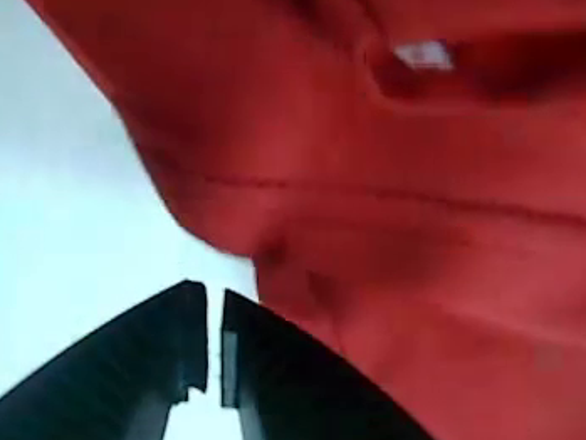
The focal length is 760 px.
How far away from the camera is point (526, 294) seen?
16.3 centimetres

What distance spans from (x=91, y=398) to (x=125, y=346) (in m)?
0.013

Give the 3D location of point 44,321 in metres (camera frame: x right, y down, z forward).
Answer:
(-0.059, 0.024, 0.177)

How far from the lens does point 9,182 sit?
154mm

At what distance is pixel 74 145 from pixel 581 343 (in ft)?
0.376

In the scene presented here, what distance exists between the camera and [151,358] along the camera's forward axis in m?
0.112

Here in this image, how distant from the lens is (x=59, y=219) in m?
0.158

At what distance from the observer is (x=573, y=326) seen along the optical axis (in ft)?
0.553

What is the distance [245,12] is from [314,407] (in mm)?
70

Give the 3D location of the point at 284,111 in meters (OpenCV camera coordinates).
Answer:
(-0.002, -0.020, 0.138)

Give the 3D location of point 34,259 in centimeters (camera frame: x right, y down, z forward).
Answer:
(-5.7, 0.9, 16.6)

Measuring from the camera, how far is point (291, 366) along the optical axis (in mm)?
112

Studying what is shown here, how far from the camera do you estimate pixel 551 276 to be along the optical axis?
161 millimetres

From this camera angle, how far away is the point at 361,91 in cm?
14.1

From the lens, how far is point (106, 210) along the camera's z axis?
15.6 centimetres

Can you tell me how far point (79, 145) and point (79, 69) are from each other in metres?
0.016

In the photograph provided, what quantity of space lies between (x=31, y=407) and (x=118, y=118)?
0.064 meters
